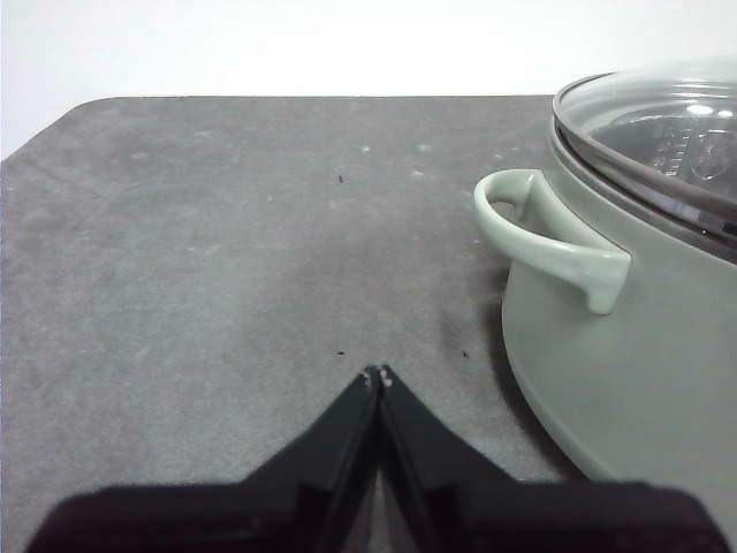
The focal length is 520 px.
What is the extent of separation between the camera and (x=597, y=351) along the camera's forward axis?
0.635 feet

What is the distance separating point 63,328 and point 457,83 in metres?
0.598

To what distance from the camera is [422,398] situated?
279mm

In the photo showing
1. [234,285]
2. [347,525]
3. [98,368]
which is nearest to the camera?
[347,525]

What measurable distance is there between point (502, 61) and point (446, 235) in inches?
16.60

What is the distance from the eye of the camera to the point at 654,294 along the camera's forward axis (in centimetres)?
16.8

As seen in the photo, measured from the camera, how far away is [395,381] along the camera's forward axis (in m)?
0.119

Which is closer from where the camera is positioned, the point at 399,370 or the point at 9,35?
the point at 399,370

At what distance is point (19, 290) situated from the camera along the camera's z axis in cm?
35.1

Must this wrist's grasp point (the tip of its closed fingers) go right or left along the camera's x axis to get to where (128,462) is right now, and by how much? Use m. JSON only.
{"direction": "left", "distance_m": 0.116}

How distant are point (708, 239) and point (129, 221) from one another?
410mm

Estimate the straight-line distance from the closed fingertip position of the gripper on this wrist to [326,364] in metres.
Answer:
0.170

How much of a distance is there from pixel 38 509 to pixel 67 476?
0.017m

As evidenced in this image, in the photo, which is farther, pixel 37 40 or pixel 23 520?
pixel 37 40

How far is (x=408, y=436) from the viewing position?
0.303 feet

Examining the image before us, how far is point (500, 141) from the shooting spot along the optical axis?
0.588 meters

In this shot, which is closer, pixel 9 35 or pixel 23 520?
pixel 23 520

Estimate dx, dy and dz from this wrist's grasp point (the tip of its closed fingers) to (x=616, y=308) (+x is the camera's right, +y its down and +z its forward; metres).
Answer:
(0.083, -0.016, 0.049)

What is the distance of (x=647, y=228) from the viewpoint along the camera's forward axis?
16.6cm

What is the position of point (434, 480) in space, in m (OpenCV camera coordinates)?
(0.008, 0.030, 0.077)

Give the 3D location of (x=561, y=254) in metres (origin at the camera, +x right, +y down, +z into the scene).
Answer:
(0.062, -0.008, 0.175)

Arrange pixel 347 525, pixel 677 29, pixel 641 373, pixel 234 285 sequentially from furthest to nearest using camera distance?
pixel 677 29 → pixel 234 285 → pixel 641 373 → pixel 347 525

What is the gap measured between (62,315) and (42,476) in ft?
0.404

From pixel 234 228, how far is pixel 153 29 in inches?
16.01

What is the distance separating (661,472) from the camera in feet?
0.590

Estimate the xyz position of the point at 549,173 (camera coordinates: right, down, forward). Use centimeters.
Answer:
(7.1, -4.3, 21.6)

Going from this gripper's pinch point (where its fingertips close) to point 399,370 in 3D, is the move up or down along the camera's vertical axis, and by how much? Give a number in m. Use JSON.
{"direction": "down", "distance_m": 0.026}
